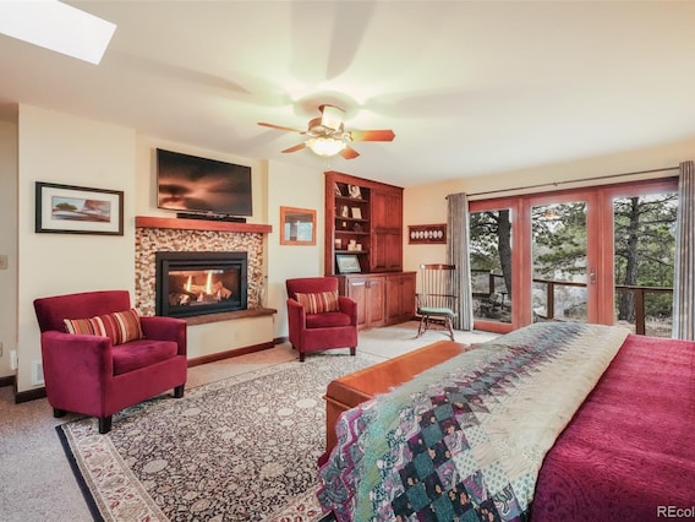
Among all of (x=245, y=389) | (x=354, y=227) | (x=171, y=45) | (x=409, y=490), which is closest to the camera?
(x=409, y=490)

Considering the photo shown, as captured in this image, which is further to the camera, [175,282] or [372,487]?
[175,282]

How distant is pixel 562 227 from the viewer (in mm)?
4651

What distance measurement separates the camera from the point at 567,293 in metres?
4.65

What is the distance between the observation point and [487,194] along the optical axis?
5266 mm

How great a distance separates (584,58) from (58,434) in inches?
168

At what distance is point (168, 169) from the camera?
12.3 ft

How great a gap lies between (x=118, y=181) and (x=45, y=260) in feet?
3.12

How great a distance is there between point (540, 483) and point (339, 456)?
63 cm

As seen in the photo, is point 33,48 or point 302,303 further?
point 302,303

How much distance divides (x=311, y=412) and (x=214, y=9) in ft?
8.66

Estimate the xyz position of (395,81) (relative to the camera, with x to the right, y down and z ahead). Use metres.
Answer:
(0.35, -1.31, 2.44)

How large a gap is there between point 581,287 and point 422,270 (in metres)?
2.39

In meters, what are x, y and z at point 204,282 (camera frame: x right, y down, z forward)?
(-1.77, 0.27, 4.15)

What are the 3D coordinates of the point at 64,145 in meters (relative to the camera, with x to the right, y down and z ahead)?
(-2.56, -1.04, 3.01)

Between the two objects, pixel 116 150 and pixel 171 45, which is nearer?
pixel 171 45

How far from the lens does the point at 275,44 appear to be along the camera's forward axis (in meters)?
2.03

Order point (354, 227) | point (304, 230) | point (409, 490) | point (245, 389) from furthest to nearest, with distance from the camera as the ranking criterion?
point (354, 227) > point (304, 230) > point (245, 389) > point (409, 490)

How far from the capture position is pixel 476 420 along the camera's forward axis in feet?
3.24

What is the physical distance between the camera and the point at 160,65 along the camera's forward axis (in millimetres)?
2251

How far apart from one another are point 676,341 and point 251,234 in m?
4.24

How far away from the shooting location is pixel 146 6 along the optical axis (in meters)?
1.73

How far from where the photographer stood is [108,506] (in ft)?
5.24
